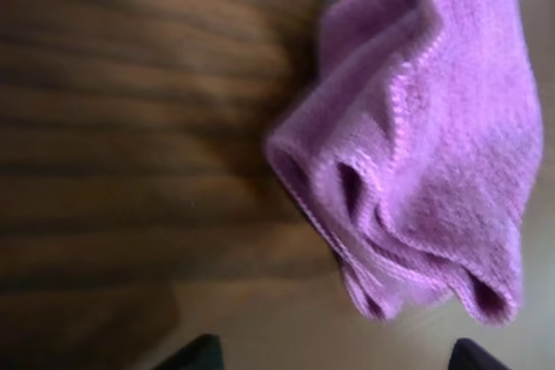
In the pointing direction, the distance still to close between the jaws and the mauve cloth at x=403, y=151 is four centimetres.
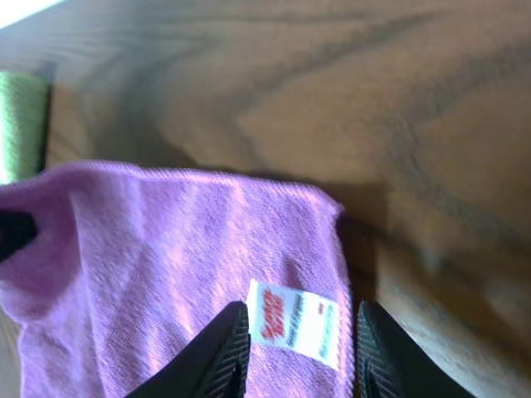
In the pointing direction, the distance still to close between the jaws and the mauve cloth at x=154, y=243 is nine centimetres.
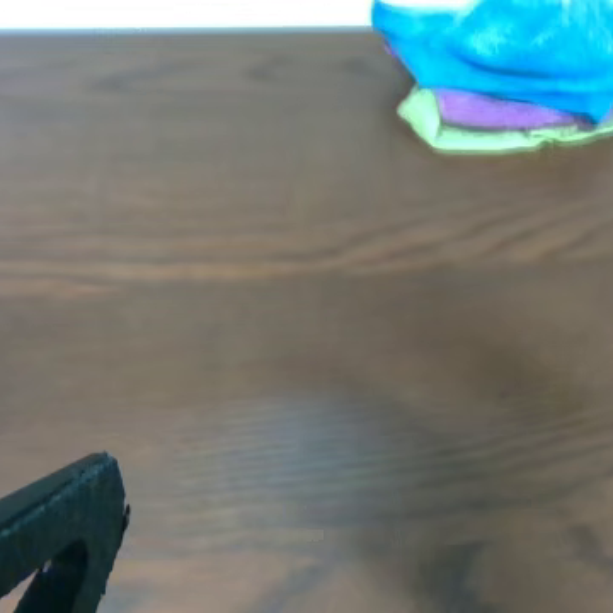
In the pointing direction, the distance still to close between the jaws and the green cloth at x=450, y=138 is forty centimetres.
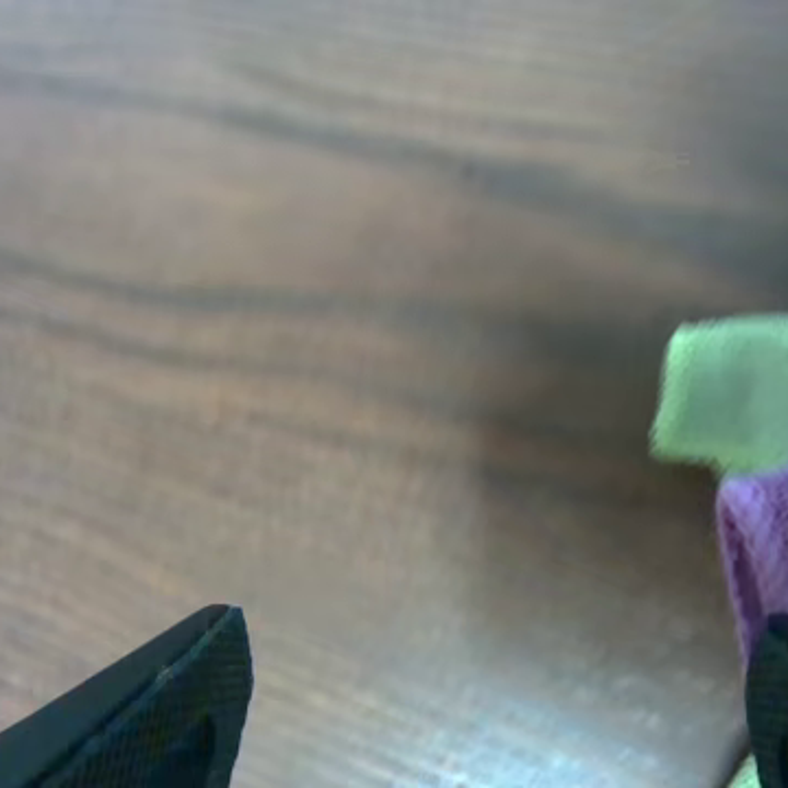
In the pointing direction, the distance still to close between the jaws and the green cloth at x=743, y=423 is seven centimetres.
